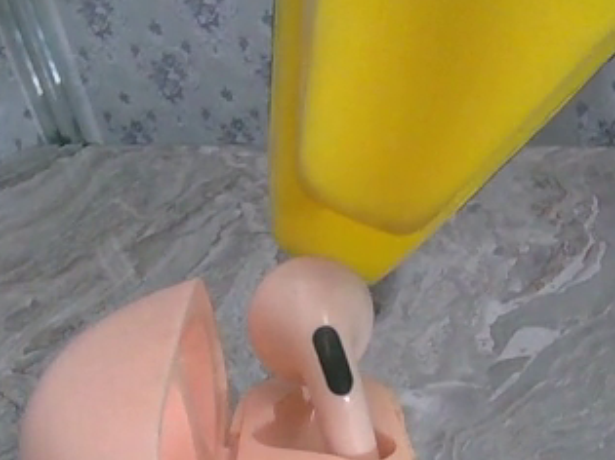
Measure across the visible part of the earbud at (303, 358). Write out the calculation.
Physical size ≈ 1.2 cm
Edges: (263, 360), (361, 357)
Size in the image = √((361 - 263)² + (360 - 357)²) = 98 px
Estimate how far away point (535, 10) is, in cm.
6.7
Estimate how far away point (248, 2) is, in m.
0.657
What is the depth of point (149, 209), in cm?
58.0
